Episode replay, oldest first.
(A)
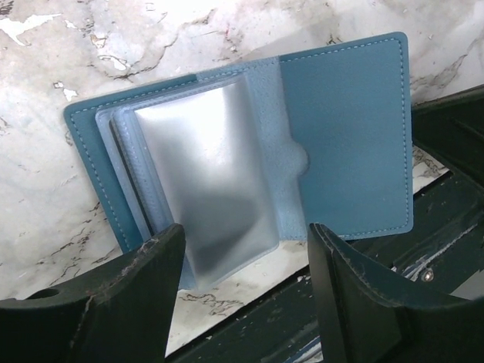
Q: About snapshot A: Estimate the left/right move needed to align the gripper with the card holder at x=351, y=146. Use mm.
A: Right by 52 mm.
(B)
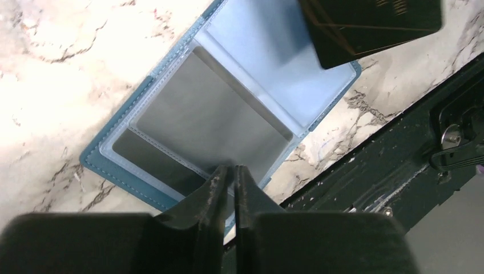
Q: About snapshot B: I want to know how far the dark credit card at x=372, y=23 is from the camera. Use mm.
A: 110 mm.
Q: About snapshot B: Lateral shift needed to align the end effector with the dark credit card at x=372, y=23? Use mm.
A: Right by 65 mm.
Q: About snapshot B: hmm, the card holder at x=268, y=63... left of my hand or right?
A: Right.
